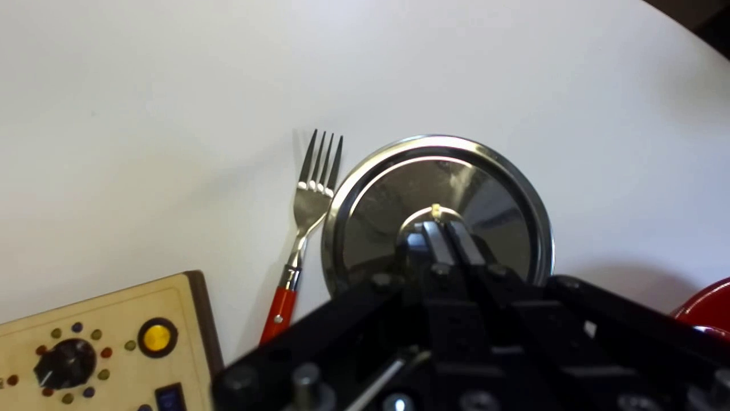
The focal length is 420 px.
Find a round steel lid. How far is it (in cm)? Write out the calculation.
Position in the image: (439, 170)
Edges: (326, 218), (543, 206)
Apparent size = √((543 - 326)² + (218 - 206)²) = 217 px
Actual size ≈ 10.0 cm
Distance from the camera = focal length · actual size / apparent size = 420 · 10.0 / 217 = 19.4 cm
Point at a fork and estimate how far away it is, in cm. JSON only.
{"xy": [315, 193], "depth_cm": 29.6}
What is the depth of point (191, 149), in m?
0.30
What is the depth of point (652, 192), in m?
0.30
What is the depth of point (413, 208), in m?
0.19
